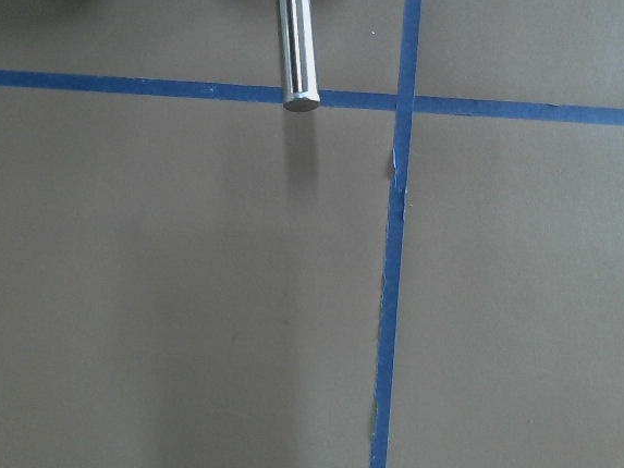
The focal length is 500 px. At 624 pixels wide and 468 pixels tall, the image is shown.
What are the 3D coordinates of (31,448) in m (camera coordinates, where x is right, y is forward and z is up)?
(-0.175, 0.317, -0.134)

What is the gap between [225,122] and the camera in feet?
1.012

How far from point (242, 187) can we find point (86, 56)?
12.8 centimetres

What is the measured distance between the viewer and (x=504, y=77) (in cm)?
29.9

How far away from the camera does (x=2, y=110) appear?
12.42 inches

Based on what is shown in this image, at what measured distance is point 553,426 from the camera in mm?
301

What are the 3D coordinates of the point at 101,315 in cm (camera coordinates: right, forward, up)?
(-13.0, 31.4, -5.0)

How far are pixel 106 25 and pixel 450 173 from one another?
0.231m

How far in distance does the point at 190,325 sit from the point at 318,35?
0.638 feet

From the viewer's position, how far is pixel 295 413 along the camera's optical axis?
309 millimetres

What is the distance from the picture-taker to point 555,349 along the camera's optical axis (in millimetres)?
300

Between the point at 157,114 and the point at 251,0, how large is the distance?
0.091m

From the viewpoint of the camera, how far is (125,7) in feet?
1.018

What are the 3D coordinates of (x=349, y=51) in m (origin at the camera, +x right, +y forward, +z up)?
(0.023, 0.304, 0.111)

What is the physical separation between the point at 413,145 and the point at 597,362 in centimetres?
17.0

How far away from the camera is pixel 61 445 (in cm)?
31.6

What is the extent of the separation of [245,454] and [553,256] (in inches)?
8.72

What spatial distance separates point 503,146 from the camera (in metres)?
0.300
